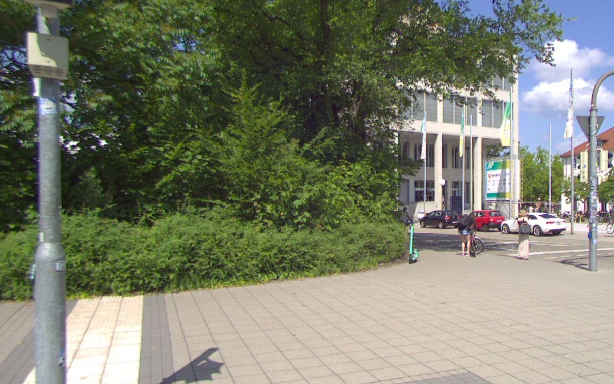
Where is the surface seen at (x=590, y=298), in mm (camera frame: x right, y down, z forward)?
(4727, 1713, 7863)

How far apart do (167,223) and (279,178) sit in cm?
236

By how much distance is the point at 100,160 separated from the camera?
9819 millimetres

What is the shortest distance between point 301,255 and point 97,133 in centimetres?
436

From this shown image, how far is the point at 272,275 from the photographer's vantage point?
32.1ft

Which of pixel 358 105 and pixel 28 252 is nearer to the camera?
pixel 28 252

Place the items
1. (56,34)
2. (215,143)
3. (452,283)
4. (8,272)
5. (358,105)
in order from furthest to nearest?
(358,105) > (215,143) > (452,283) > (8,272) > (56,34)

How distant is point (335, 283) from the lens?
9.35 meters

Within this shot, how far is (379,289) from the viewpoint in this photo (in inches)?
342

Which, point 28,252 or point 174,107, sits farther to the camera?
point 174,107

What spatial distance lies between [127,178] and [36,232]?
2.07m

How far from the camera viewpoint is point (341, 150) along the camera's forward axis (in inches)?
634

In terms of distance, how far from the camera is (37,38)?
10.2 feet

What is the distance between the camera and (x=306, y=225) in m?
12.2

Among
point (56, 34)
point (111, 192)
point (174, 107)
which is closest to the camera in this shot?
point (56, 34)

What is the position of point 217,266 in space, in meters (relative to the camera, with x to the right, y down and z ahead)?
(-1.59, 1.30, 9.33)

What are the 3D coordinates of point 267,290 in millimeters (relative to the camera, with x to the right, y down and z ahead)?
(-646, 1596, 8583)

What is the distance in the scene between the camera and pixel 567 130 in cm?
2933

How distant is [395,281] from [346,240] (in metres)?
2.52

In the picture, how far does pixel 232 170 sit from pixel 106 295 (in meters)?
3.36

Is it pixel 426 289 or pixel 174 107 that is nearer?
pixel 426 289

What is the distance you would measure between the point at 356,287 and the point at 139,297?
138 inches

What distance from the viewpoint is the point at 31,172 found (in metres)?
9.60
